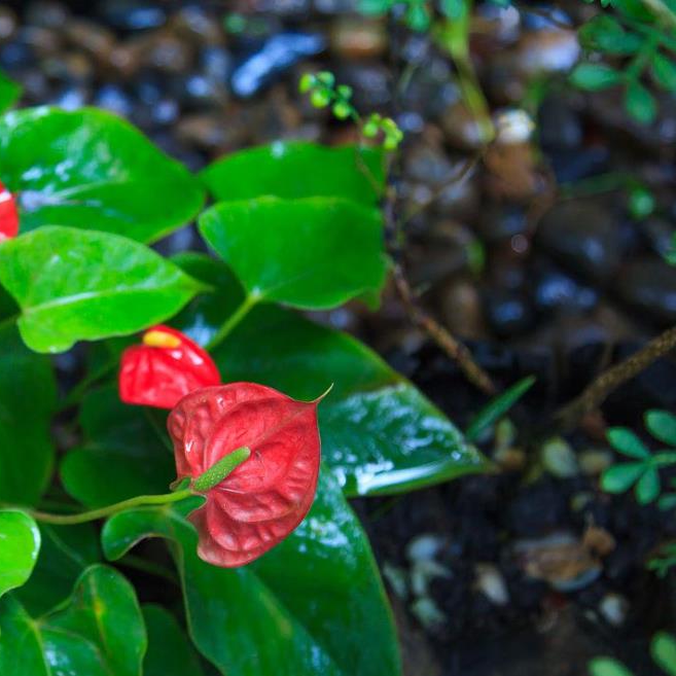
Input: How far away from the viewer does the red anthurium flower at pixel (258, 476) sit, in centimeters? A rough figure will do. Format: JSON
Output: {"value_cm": 62}
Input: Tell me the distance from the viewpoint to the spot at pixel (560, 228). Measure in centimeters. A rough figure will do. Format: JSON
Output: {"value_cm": 103}
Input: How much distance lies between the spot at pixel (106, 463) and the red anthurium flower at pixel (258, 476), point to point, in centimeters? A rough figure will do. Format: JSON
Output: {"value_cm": 21}
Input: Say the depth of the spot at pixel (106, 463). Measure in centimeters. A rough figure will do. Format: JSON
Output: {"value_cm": 82}
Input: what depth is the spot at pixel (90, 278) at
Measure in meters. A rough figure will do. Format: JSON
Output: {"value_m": 0.75}
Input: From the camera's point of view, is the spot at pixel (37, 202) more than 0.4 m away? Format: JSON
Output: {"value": true}
